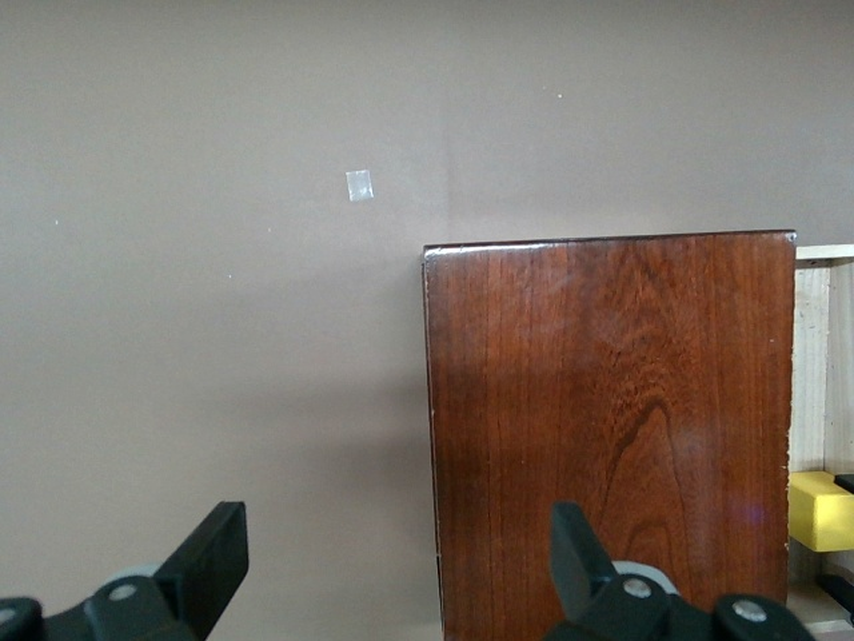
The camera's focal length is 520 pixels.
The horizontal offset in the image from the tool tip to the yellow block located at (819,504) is 32.3 centimeters right.
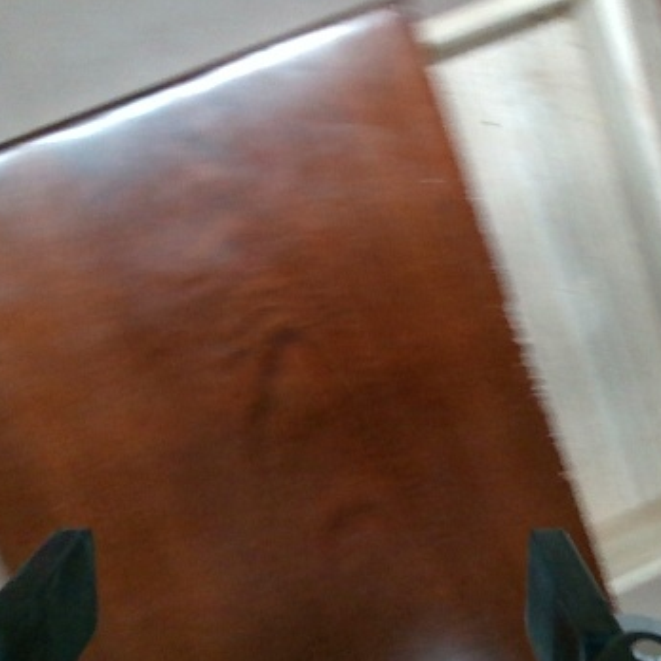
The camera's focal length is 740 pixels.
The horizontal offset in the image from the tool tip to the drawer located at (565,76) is 12.3 centimeters right.
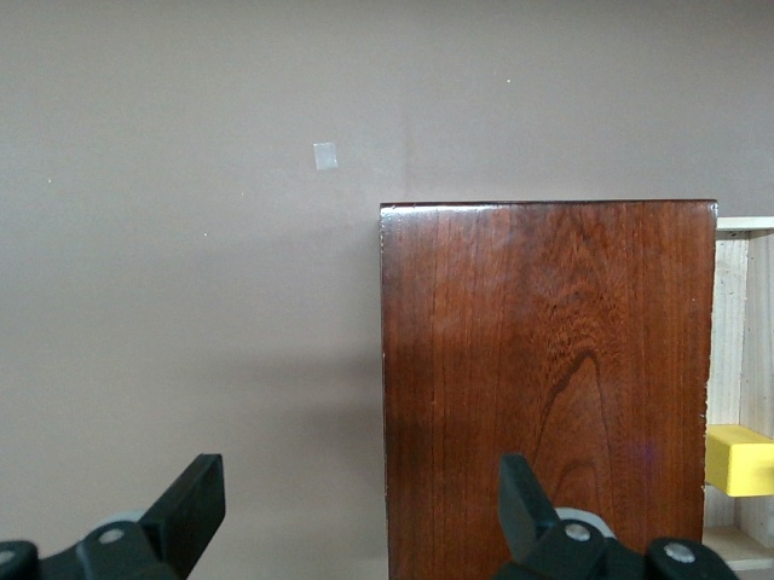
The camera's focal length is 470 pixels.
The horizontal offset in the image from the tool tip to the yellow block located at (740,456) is 32.0 centimeters right.
